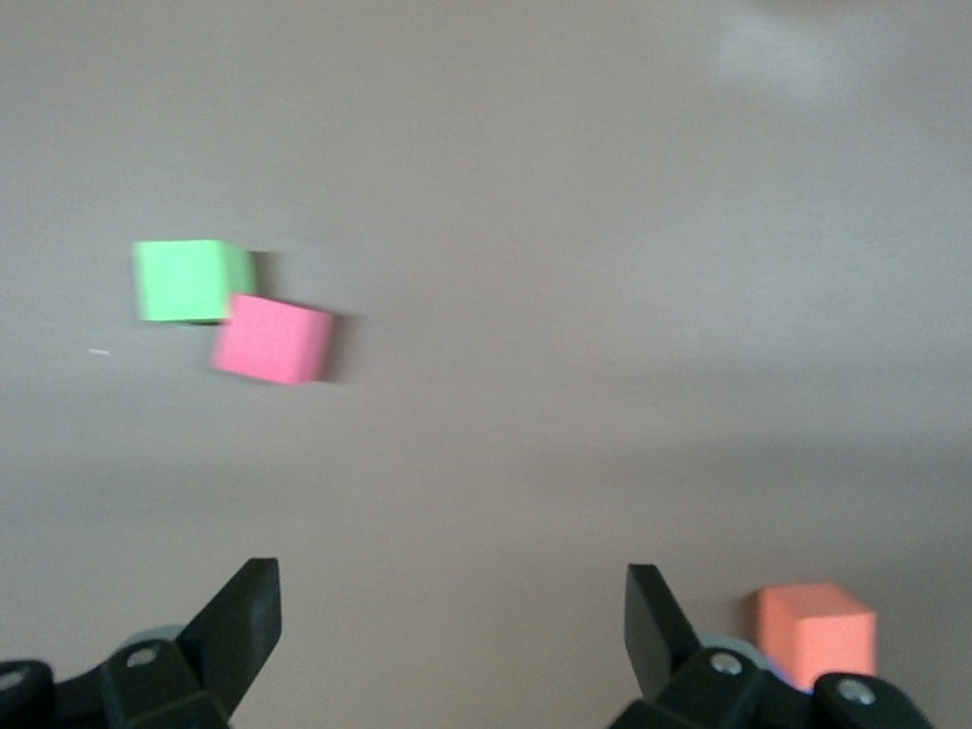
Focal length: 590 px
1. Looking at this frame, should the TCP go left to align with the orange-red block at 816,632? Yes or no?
no
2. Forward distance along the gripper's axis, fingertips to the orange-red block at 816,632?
11.6in from the fingertips.
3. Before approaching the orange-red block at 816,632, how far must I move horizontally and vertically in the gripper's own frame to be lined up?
It's 10.8in right and 6.9in down.
